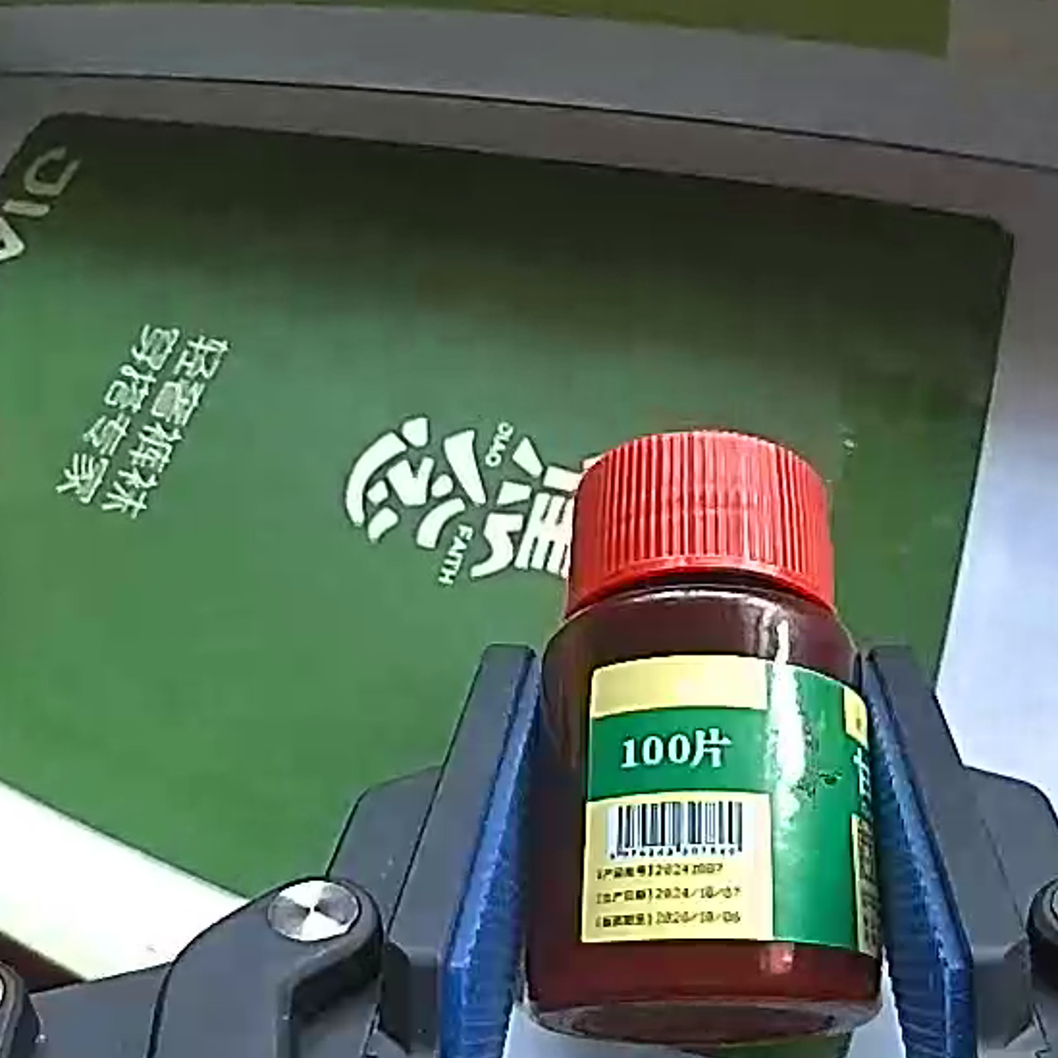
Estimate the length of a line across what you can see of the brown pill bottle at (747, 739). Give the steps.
True size ≈ 3.0 cm
Opposite edges: (536, 739), (866, 739)
Size in pixels = 866 - 536 = 330 px
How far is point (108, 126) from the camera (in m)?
0.21
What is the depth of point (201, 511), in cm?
15.7
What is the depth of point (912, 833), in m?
0.09
